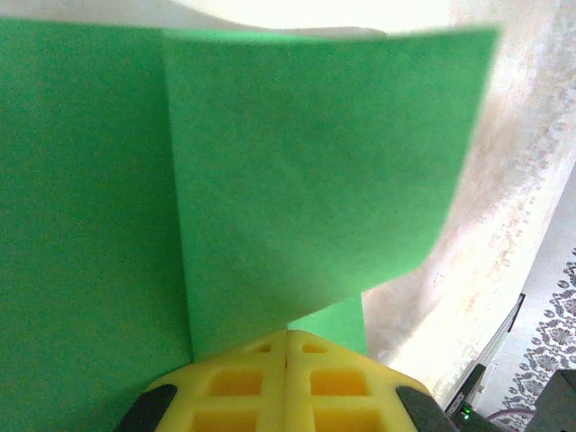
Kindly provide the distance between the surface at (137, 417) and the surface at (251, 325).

about 35 mm

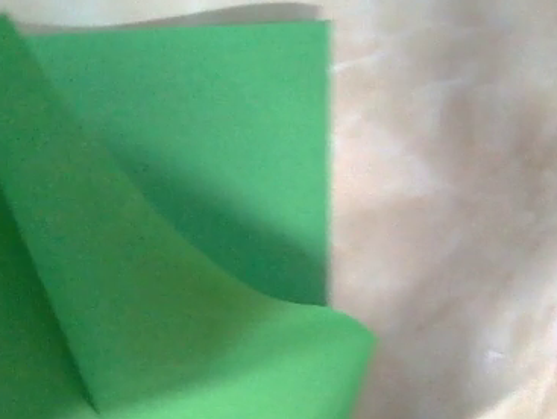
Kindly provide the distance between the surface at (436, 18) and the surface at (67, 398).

about 115 mm

